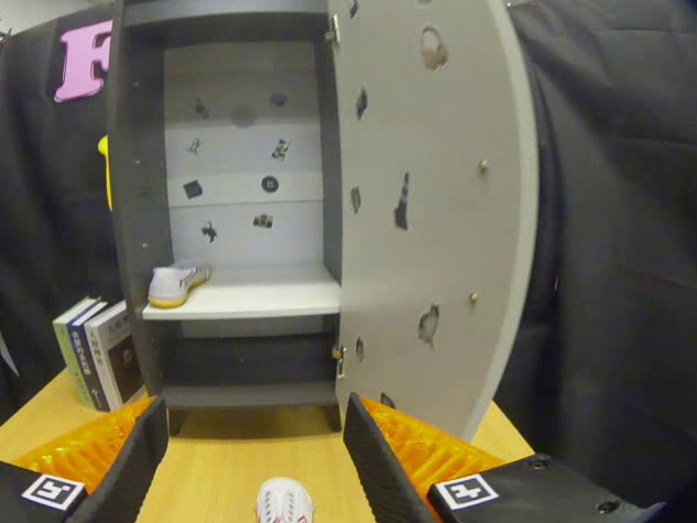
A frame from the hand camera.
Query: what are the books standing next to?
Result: They're on the table next to the left side of the cabinet.
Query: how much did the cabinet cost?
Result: Can't tell the cabinet's price from a photo.
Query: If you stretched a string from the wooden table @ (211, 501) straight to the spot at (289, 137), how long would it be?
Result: 32in
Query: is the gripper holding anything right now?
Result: No, the jaws are open with nothing gripped between them.
